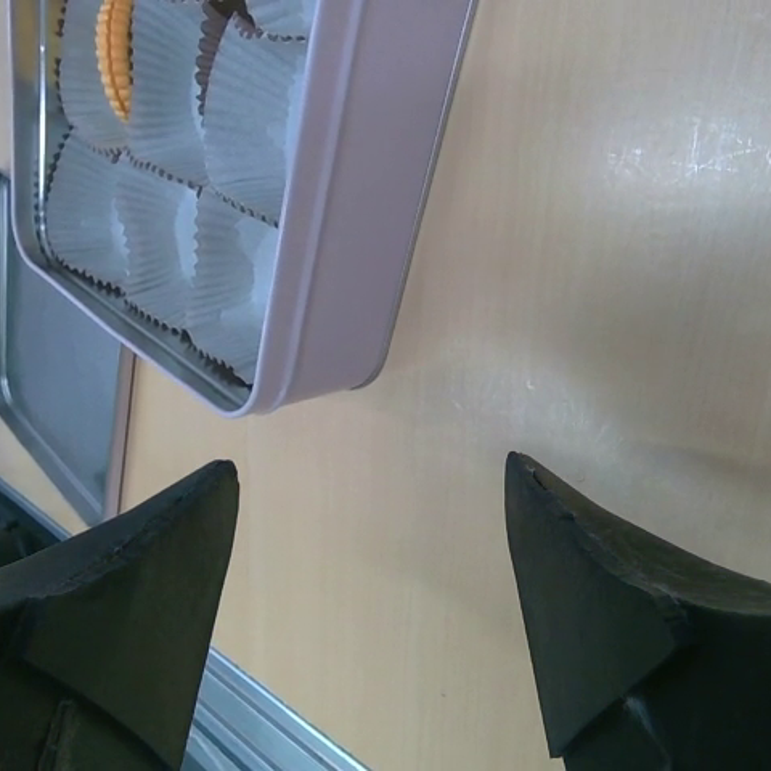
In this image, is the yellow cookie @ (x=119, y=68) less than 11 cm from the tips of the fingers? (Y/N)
N
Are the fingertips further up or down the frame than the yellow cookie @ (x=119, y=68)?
down
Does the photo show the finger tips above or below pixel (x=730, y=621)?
above
